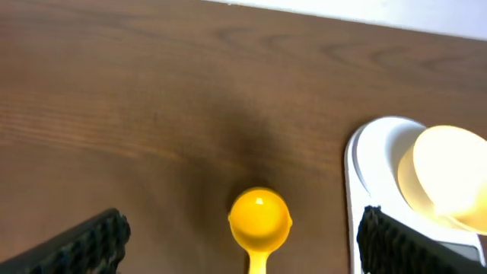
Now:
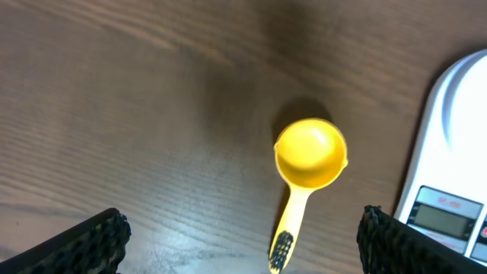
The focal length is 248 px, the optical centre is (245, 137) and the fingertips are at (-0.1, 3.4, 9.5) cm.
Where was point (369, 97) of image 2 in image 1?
[301, 169]
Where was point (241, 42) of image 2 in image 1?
[193, 144]
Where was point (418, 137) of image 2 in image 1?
[347, 198]
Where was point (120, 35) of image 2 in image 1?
[96, 153]
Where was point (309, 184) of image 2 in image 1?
[265, 248]
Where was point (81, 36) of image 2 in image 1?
[62, 158]
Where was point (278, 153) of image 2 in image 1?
[232, 224]
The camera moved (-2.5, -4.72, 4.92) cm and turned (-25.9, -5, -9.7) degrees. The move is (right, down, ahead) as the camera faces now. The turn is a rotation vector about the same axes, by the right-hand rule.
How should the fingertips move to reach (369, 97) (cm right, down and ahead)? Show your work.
Match in image 1: (301, 169)
Lens distortion: small
With the camera's turn undone = (301, 169) rotated by (25.9, 5, 9.7) degrees = (330, 66)
Shift in x = 330 - 369 = -39 px
Pixels from centre = 330 - 245 = 85 px
Depth = (focal length · move right - pixels from centre · move ahead) / shift = (248 · (-2.5) - 85 · 4.92) / (-39) = (-620 - 418.2) / (-39) = -1038.2 / (-39) = 26.6 cm
Right of the camera = (x - centre x) · depth / focal length = (369 - 245) · 26.6 / 248 = 13.3 cm
Down from the camera = (y - centre y) · depth / focal length = (97 - 137) · 26.6 / 248 = -4.3 cm
Offset = (right, down, depth) - fingertips = (13.3, -4.3, 26.6) - (-0.1, 3.4, 9.5) = (13.4, -7.7, 17.1) cm
Would closing now pinch that exact spot? no
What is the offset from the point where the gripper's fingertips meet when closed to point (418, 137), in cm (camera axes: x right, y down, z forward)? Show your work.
Match in image 1: (347, 198)
Lens distortion: small
With the camera's turn undone = (347, 198) rotated by (25.9, 5, 9.7) degrees = (368, 103)
Shift in x = 368 - 418 = -50 px
Pixels from centre = 368 - 245 = 123 px
Depth = (focal length · move right - pixels from centre · move ahead) / shift = (248 · (-2.5) - 123 · 4.92) / (-50) = (-620 - 605.16) / (-50) = -1225.16 / (-50) = 24.5 cm
Right of the camera ≈ 17.4 cm
Down from the camera ≈ 0.0 cm
Offset = (right, down, depth) - fingertips = (17.4, 0.0, 24.5) - (-0.1, 3.4, 9.5) = (17.5, -3.4, 15.0) cm
Would closing now pinch that exact spot? no
